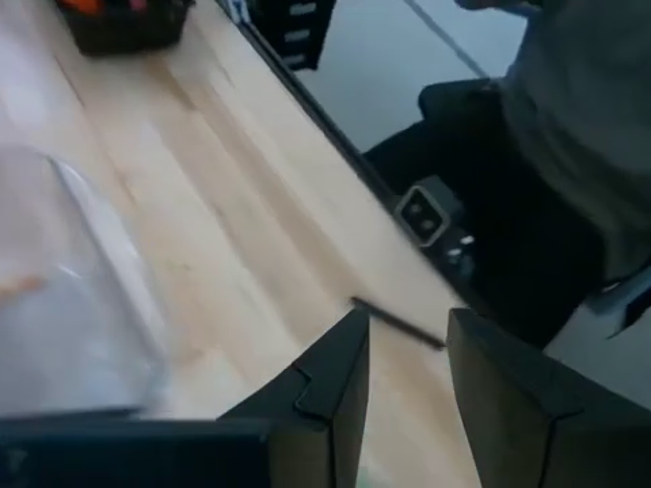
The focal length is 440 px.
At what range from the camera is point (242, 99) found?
44.0 centimetres

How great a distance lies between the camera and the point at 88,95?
39.7 cm

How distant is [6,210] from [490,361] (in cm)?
35.5

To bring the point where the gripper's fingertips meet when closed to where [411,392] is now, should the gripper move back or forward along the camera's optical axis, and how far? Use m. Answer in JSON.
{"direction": "forward", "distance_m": 0.210}

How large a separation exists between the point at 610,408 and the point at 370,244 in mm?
327

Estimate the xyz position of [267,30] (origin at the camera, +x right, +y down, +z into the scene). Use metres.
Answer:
(-0.083, -0.313, 0.655)

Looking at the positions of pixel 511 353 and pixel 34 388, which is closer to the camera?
pixel 511 353

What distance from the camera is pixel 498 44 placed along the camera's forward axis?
6.406 ft

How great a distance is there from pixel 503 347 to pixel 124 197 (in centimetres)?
33.5

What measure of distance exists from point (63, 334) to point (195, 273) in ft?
0.290

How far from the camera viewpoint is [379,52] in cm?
176.2

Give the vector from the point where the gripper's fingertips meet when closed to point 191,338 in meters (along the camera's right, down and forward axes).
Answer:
(-0.111, 0.044, 0.198)

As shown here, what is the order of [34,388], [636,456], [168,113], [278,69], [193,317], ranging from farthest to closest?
[278,69]
[168,113]
[193,317]
[34,388]
[636,456]

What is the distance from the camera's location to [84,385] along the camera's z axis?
0.277m

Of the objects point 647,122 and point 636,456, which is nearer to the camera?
point 636,456

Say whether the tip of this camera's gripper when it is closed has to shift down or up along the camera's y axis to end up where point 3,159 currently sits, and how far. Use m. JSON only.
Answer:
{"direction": "up", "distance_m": 0.082}

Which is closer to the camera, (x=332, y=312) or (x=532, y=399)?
(x=532, y=399)

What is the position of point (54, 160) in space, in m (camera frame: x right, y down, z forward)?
(-0.204, -0.063, 0.356)

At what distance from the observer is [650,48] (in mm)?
515

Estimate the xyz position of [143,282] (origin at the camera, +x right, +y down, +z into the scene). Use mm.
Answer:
(-126, 27, 320)

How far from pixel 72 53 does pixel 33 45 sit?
1.16 inches

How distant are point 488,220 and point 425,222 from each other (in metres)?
0.396

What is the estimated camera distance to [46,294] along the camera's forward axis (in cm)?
30.1

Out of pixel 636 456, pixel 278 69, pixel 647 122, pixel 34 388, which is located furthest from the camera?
pixel 647 122

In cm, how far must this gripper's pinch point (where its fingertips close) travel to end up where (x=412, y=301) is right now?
26.0

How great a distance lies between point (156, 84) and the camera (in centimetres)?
42.3

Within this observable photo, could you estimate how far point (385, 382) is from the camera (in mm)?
318
